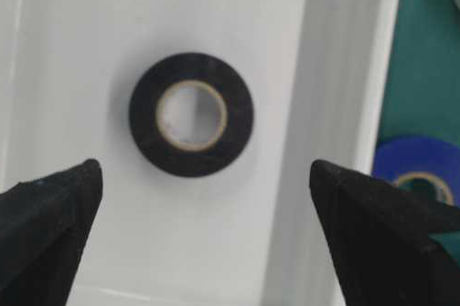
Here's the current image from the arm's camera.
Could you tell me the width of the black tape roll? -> about 6.5 cm
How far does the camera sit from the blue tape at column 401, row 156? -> about 30.8 cm
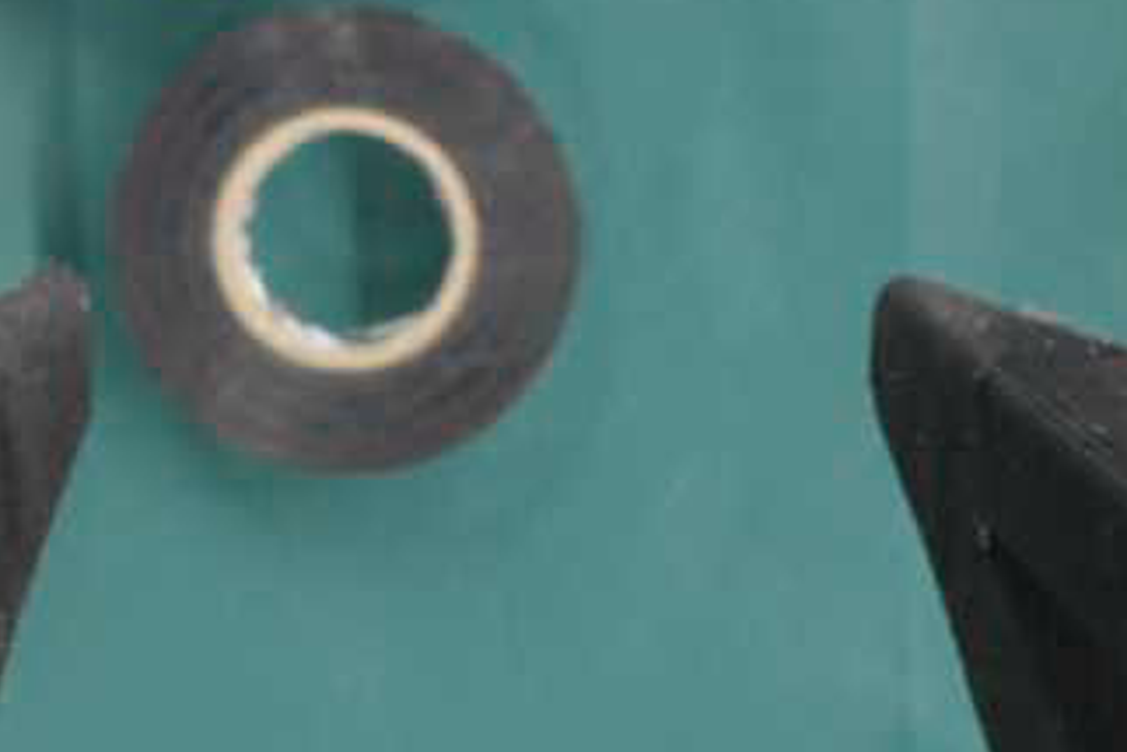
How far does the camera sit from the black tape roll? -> about 31.4 cm
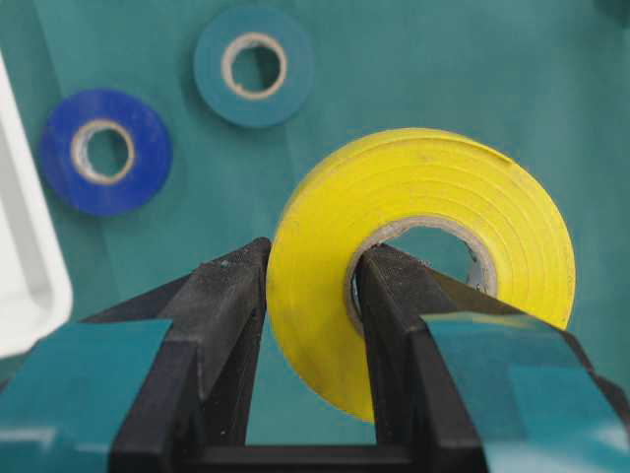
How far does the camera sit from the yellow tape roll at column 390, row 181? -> about 14.0 cm
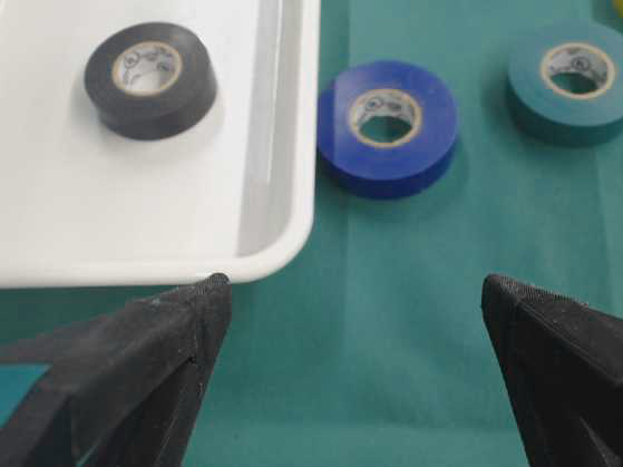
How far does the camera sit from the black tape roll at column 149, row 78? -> about 39.4 cm
